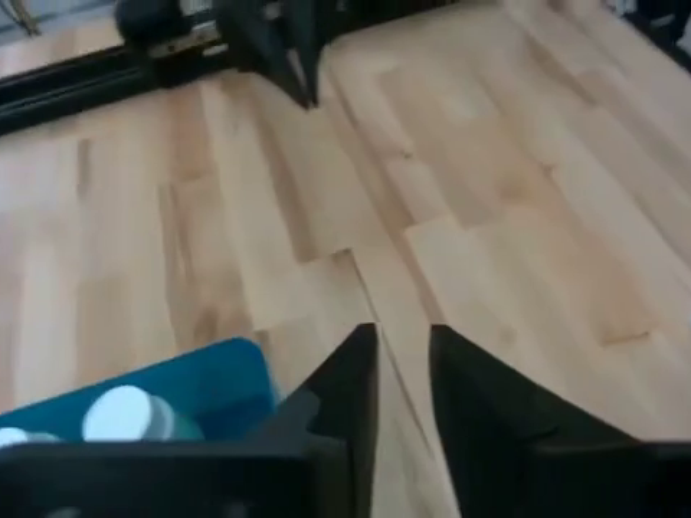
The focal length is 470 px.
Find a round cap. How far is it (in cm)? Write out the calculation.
Pixel: (123, 417)
Endpoints: (87, 413), (161, 413)
Span in the image = 161 - 87 = 74 px
Real span ~ 4.1 cm
Distance = focal length * real span / span in the image = 470 * 4.1 / 74 = 26.0 cm
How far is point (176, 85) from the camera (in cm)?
53.5
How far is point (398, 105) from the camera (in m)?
0.473
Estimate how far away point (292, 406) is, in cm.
6.7
